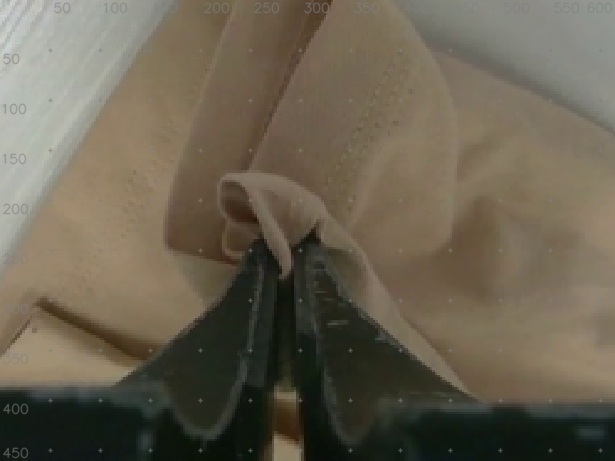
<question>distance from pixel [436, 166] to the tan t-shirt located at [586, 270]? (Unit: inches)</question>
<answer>About 2.8 in.</answer>
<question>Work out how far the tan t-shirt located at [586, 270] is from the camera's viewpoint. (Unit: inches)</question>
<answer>The camera is 9.3 in from the tan t-shirt located at [586, 270].</answer>
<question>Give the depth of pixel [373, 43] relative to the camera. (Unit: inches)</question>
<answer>Close to 6.9 in.</answer>
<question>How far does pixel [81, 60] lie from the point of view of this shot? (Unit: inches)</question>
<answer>Roughly 7.2 in.</answer>
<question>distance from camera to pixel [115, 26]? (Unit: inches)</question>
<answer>It's about 7.1 in away.</answer>
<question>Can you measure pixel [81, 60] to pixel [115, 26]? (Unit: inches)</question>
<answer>My estimate is 0.5 in.</answer>
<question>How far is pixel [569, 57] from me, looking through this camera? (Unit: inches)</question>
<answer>That's 8.2 in.</answer>
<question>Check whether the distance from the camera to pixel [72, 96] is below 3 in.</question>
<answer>No</answer>
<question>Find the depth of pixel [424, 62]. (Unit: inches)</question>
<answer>Maybe 7.2 in.</answer>
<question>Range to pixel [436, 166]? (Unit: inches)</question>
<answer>That's 7.8 in.</answer>
